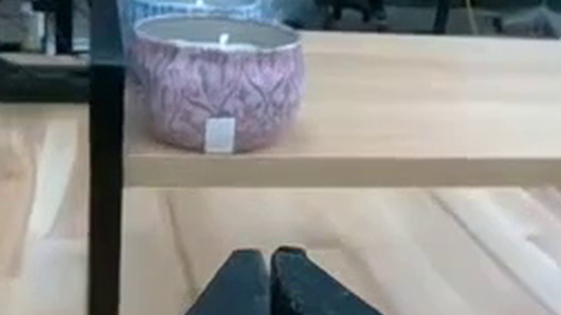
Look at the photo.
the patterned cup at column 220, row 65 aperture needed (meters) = 0.053
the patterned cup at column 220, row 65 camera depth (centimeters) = 22.7
